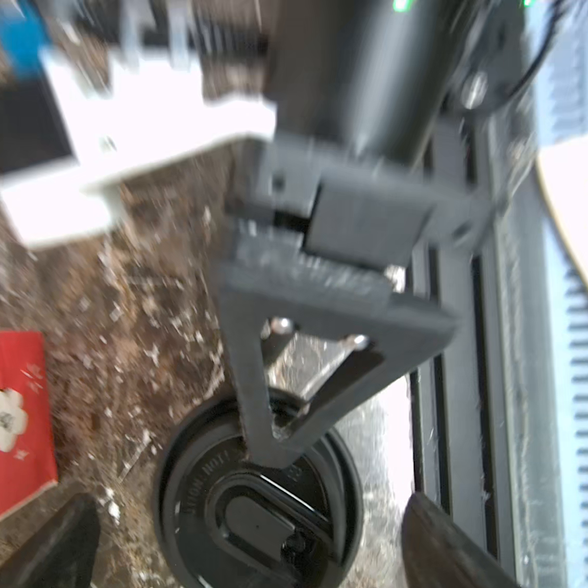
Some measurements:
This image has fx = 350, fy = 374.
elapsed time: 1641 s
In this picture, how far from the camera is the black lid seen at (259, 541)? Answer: 13.2 cm
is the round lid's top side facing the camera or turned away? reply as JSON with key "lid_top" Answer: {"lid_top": "facing camera"}
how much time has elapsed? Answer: 1641 s
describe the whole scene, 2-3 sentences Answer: A blurry close-up looks down on a scuffed, mottled brown surface with a round black lid at the bottom and a dark grey mechanical part above it. A red item with a pale flower-like print sits at the left edge, and blurred white parts are at the upper left. Grey grooved rails run down the right side, next to a pale blue slotted strip.
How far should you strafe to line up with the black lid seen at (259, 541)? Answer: 0.4 cm right
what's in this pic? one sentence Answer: A dark grey mechanical part with a triangular cutout frame hangs over a round black lid marked HOT, on a worn brown surface.
